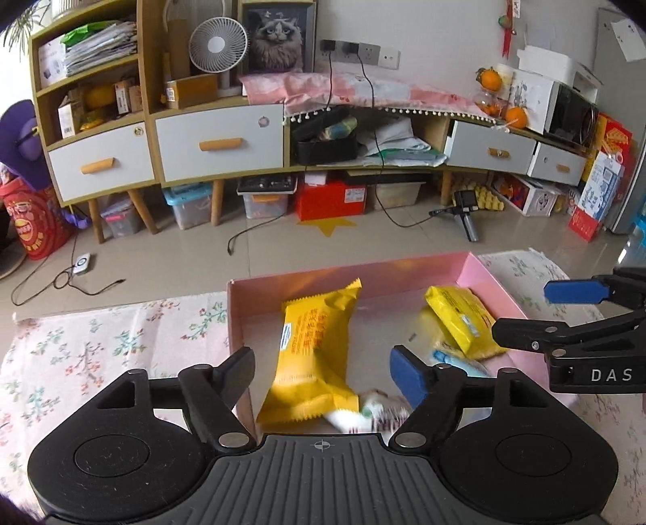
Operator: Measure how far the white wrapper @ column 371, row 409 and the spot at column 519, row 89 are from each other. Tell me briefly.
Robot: Straight line: 1450 mm.
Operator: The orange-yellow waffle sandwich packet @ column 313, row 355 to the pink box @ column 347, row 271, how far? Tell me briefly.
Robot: Looks like 103 mm.
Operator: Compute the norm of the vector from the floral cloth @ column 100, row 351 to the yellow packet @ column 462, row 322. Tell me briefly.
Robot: Roughly 339 mm.
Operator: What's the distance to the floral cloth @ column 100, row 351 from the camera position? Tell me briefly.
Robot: Somewhere near 226 mm.
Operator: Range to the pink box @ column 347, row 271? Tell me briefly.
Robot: Close to 268 mm.
